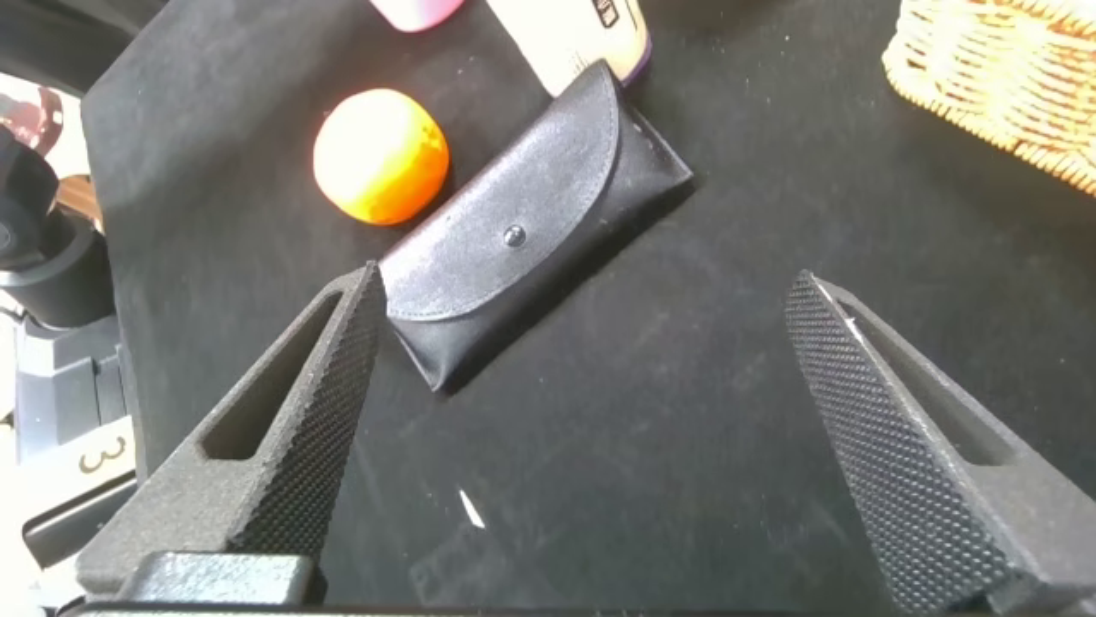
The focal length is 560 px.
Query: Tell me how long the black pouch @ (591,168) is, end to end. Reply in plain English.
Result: Roughly 6.1 in.
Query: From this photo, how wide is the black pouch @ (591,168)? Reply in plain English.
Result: Best guess: 2.6 in.
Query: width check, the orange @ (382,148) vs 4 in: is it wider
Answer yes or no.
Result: no
